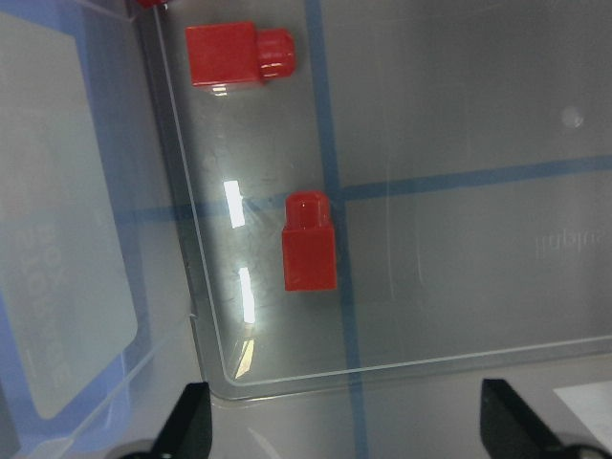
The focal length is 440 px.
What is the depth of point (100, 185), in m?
0.217
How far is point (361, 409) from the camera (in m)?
0.325
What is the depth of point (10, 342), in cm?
15.4
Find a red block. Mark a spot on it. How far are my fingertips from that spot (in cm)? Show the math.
Where the fingertips would meet: pixel (342, 390), depth ≈ 16.0 cm
Red block: pixel (309, 241), depth ≈ 25.9 cm
Ahead = object depth - fingertip depth = 25.9 - 16.0 = 9.9 cm
Right of the fingertips ≈ -1.2 cm
Down from the fingertips ≈ -5.2 cm
Total distance = √(ahead² + right² + down²) = √(9.9² + (-1.2)² + (-5.2)²) = 11.2 cm
